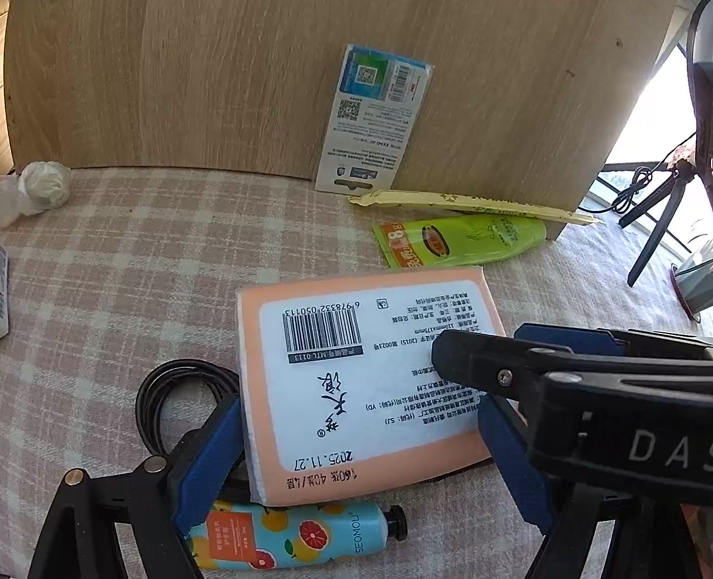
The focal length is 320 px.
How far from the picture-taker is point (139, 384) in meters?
0.125

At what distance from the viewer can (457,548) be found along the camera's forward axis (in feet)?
0.391

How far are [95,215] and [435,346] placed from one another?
0.225m

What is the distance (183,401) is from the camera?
5.04 inches

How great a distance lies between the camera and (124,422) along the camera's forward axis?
0.113 meters

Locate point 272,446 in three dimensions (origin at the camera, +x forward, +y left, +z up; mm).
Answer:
(93, 27, -50)

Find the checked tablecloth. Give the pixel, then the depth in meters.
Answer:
(133,266), 0.154 meters

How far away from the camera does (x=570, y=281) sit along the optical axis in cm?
25.3

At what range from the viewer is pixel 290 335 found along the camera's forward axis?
111 millimetres

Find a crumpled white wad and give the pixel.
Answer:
(44, 185)

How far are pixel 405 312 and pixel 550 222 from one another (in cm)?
22.0

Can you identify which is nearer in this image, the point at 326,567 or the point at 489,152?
the point at 326,567

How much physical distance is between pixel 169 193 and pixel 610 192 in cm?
59.4

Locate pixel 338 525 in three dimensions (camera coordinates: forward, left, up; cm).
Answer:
(10.2, 0.8, -9.3)

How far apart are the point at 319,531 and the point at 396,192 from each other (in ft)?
0.661

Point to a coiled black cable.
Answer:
(180, 397)

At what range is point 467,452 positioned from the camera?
0.330 ft

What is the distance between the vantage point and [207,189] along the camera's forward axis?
0.194m

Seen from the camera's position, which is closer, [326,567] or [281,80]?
[326,567]

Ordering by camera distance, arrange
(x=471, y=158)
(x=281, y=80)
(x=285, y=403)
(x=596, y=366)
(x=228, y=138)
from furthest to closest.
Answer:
(x=471, y=158), (x=228, y=138), (x=281, y=80), (x=285, y=403), (x=596, y=366)

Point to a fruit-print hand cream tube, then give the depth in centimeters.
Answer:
(295, 533), 9.8 centimeters
